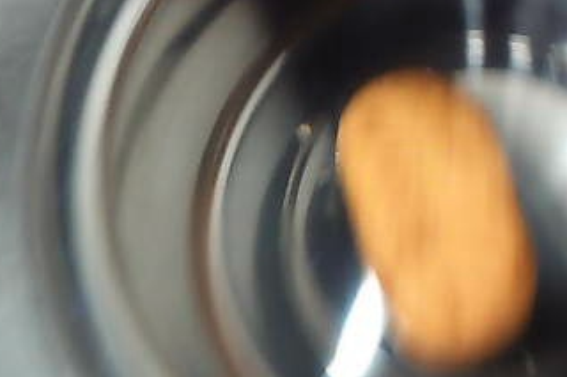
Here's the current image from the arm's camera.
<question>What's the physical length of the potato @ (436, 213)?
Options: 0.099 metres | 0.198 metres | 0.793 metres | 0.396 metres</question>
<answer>0.099 metres</answer>
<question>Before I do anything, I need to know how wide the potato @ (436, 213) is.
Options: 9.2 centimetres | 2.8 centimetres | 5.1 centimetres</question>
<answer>5.1 centimetres</answer>
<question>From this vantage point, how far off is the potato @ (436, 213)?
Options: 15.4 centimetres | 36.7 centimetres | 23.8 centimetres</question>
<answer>23.8 centimetres</answer>
